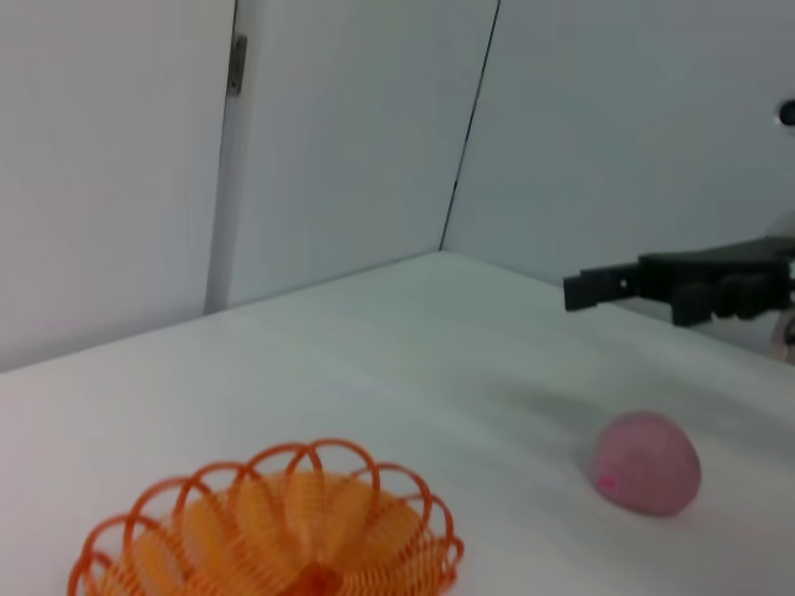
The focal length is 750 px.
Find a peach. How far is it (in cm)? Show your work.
Pixel: (646, 463)
Opposite edges: (628, 509), (668, 417)
Size in pixels = sqrt((668 - 628)**2 + (509 - 417)**2) = 100 px
Physical size ~ 6.2 cm
Depth = focal length * physical size / size in pixels = 750 * 6.2 / 100 = 46.5 cm
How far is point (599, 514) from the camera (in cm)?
46.2
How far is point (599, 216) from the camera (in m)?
0.888
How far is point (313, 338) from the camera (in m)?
0.632
